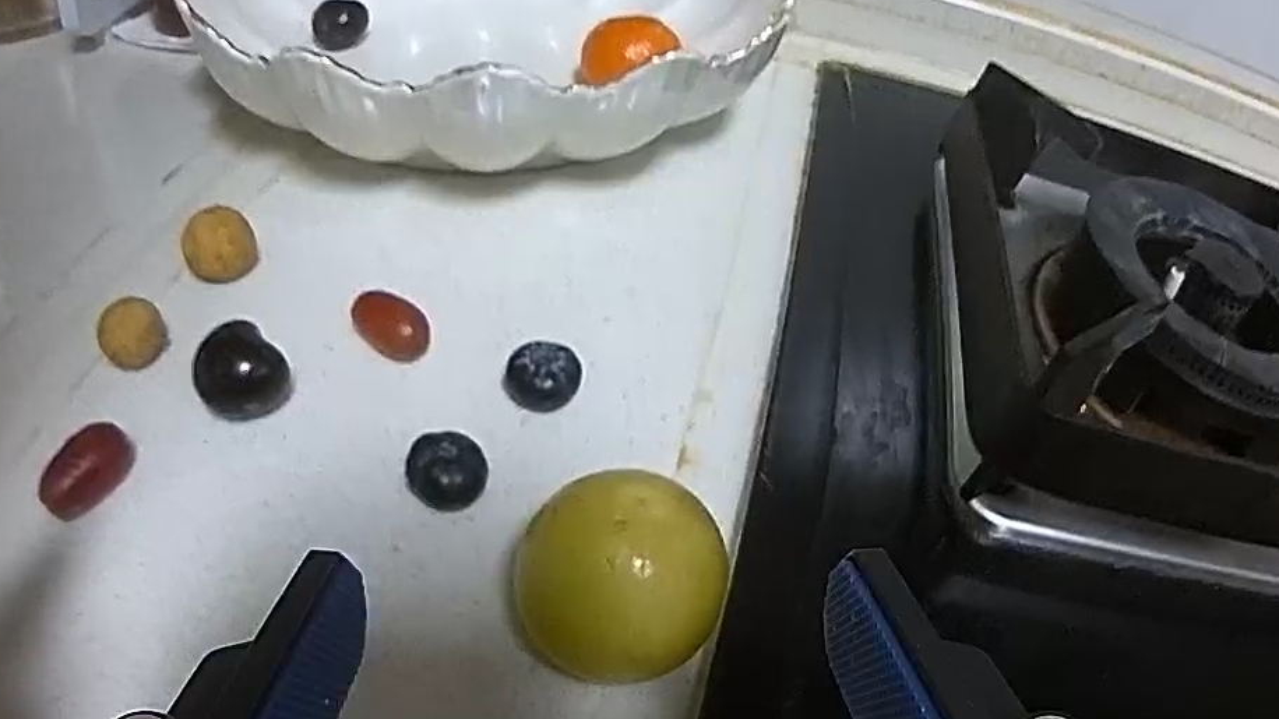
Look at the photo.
From this photo, how wide is the yellow-green fruit? Use cm. 4.8 cm
Which is the closer of the two, the dark cherry or the yellow-green fruit? the yellow-green fruit
Which lies at a shorter distance from the camera: the white scalloped bowl or the black gas stove? the black gas stove
Estimate depth: the cherry tomato. Use cm. 25.8 cm
For this image, determine the depth of the red jujube. Use cm. 20.5 cm
